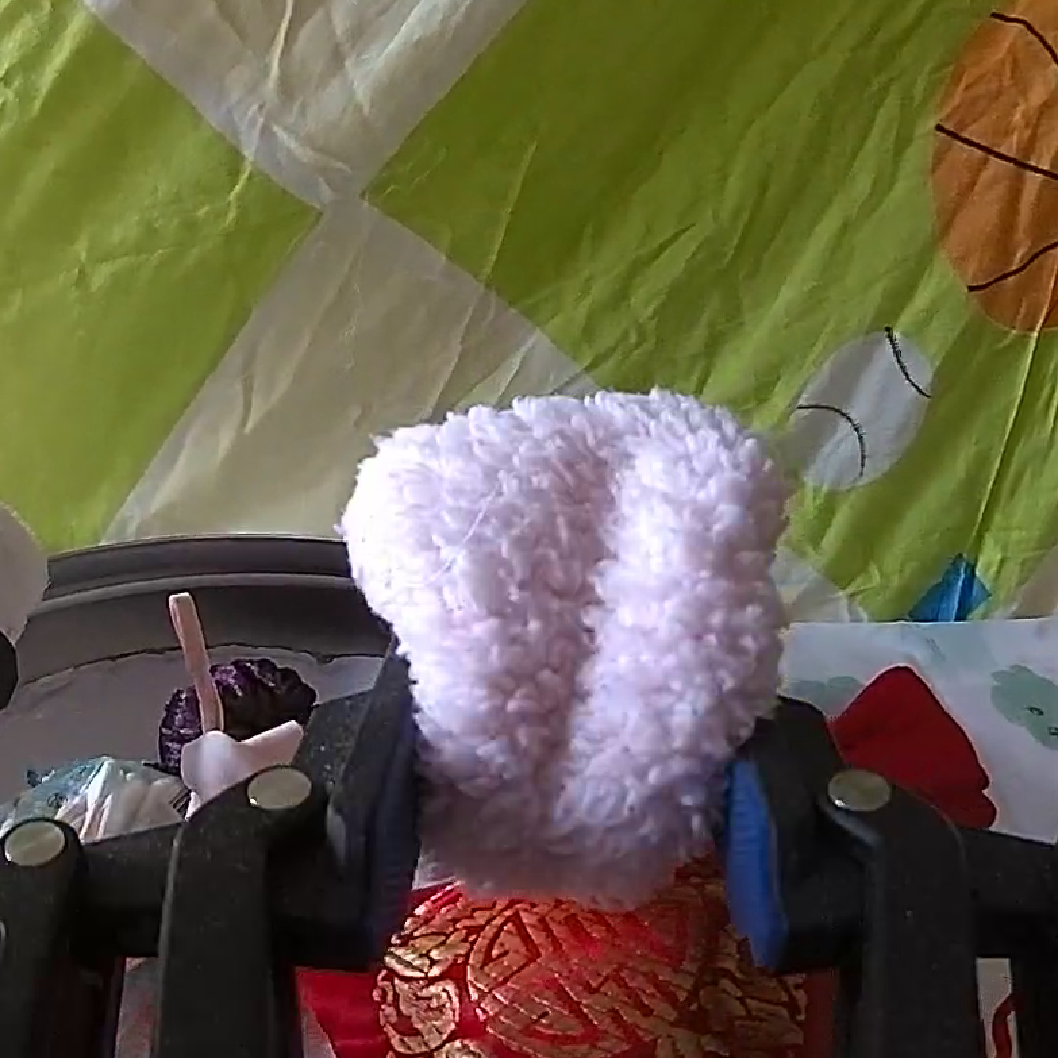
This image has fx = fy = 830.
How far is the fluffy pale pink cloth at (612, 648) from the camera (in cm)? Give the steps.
Physical size ≈ 4.7 cm
Edges: (401, 648), (780, 648)
Size in pixels = 780 - 401 = 379 px
Depth = focal length · physical size / size in pixels = 830 · 4.7 / 379 = 10.3 cm
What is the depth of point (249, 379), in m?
0.33
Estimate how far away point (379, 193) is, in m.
0.30
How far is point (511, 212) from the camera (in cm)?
31.0
